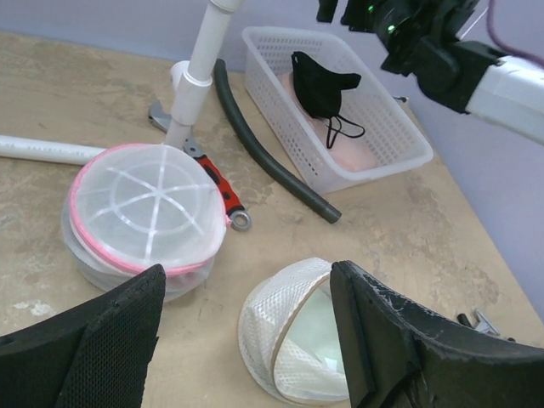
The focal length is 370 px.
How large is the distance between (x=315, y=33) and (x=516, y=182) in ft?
1.700

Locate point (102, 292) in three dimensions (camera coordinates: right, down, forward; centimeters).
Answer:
(-18.8, 9.8, 40.2)

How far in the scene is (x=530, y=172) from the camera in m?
0.732

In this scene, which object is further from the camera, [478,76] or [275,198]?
[275,198]

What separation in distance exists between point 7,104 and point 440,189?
796 mm

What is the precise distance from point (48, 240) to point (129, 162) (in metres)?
0.139

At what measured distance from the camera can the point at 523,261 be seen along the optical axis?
2.437 feet

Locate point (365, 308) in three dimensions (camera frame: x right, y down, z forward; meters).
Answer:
(0.030, 0.033, 0.116)

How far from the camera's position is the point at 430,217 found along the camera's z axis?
726 millimetres

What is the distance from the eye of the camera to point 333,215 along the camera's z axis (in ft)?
1.938

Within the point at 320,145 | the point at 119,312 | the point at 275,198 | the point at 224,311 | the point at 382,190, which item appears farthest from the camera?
the point at 382,190

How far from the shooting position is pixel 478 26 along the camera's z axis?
2.732ft

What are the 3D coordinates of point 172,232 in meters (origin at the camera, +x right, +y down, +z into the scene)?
(-0.096, 0.027, 0.351)

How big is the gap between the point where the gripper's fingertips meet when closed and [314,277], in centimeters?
22.5

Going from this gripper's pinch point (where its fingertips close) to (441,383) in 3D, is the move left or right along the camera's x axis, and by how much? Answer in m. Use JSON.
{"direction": "right", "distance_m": 0.038}

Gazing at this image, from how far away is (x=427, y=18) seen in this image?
36.7cm

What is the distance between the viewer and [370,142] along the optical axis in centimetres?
74.0

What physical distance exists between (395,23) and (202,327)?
0.398 m

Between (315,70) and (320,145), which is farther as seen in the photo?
(315,70)

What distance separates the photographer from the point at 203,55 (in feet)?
1.225

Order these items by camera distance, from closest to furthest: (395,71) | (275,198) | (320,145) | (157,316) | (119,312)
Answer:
(119,312), (157,316), (395,71), (320,145), (275,198)

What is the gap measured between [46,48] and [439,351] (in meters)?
0.688

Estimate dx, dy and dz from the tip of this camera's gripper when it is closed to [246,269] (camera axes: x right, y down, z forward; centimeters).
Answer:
(-2.8, 6.2, 34.4)

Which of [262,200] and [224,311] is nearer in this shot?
[224,311]

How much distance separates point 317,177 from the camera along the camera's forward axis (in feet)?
1.890

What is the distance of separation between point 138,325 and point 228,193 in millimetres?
420

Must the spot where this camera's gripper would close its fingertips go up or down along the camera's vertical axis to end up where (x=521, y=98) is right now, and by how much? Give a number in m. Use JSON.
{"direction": "up", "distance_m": 0.122}
